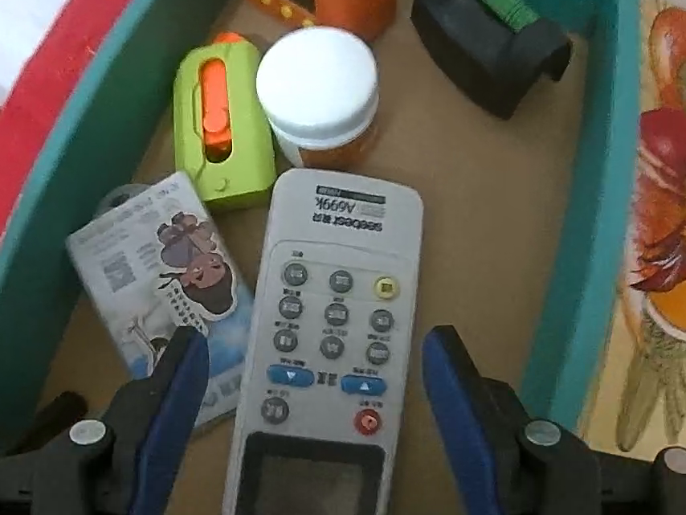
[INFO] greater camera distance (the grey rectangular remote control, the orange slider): the orange slider
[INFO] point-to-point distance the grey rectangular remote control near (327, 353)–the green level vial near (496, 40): 5 in
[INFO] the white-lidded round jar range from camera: 6 in
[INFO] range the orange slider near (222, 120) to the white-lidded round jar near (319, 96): 2 in
